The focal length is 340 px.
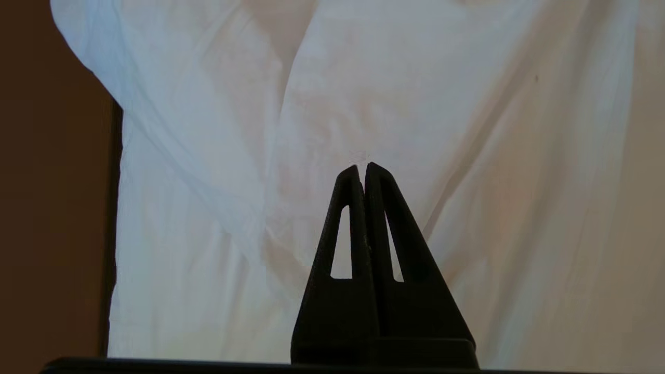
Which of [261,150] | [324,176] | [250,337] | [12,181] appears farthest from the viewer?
[12,181]

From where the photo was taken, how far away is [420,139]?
0.169 m

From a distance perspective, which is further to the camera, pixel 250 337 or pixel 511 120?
pixel 250 337

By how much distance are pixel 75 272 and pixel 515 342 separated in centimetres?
127.1

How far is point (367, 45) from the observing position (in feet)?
0.646

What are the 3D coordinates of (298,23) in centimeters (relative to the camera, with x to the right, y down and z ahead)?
(-2.6, -12.0, 23.9)

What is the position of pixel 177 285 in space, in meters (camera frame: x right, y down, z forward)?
(-0.160, 0.095, 0.344)

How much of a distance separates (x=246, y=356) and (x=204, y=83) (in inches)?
9.28

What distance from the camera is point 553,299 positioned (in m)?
0.138

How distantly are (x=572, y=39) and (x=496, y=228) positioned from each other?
9.6 centimetres

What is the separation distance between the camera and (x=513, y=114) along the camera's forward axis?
0.154m

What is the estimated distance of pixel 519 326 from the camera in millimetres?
141

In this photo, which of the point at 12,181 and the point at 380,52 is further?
the point at 12,181

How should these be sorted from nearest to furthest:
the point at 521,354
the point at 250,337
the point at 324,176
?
the point at 521,354, the point at 324,176, the point at 250,337

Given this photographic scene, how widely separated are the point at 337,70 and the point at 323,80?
0.010 meters

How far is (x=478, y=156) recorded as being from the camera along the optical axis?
0.153 metres

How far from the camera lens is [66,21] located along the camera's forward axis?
36.9cm

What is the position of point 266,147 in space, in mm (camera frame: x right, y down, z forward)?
(-47, -32, 236)

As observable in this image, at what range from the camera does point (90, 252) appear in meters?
1.078

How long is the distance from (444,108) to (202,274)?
0.919 ft

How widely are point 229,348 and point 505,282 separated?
258 mm

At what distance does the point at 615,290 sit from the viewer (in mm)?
137
